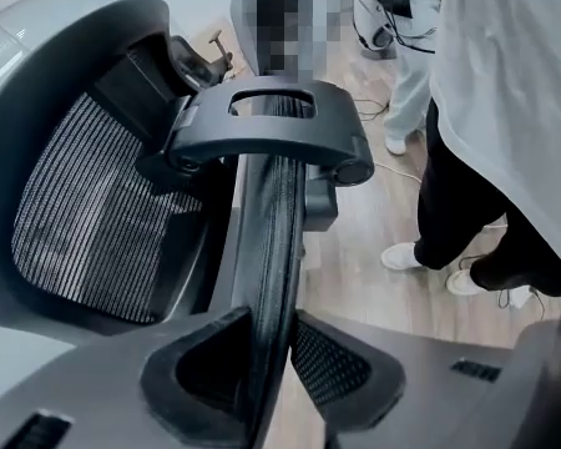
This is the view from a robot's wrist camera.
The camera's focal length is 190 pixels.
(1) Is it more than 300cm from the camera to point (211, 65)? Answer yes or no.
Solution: No.
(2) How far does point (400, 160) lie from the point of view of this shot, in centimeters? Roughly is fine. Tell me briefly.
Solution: The distance from the camera to point (400, 160) is 90cm.
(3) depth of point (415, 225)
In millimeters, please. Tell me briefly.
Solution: Point (415, 225) is at a depth of 775mm.
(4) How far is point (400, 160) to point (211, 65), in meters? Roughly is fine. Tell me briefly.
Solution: Going straight from point (400, 160) to point (211, 65) covers 1.68m.
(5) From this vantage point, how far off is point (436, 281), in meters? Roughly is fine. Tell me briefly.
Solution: Point (436, 281) lies at roughly 0.66m from the camera.
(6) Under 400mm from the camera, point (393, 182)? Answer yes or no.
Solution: No.
